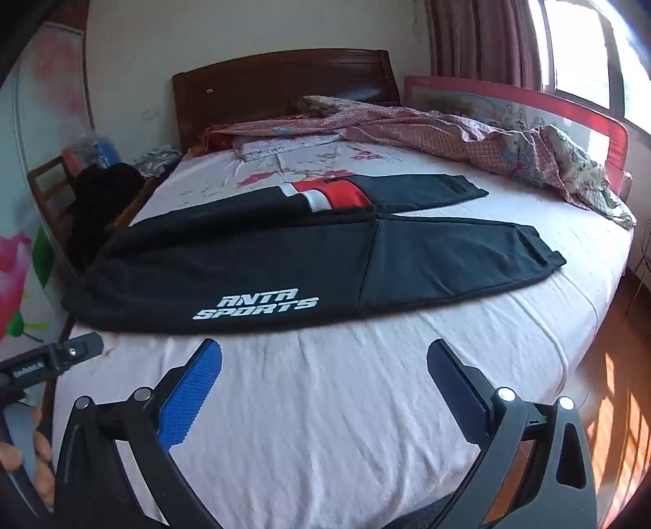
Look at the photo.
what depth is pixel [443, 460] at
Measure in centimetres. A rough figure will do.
14 centimetres.

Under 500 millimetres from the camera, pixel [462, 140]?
No.

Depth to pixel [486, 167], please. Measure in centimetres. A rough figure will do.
59 centimetres.

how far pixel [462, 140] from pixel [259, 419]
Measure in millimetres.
838 millimetres.

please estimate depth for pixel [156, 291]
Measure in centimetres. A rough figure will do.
30 centimetres.

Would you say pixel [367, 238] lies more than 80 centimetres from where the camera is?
No.

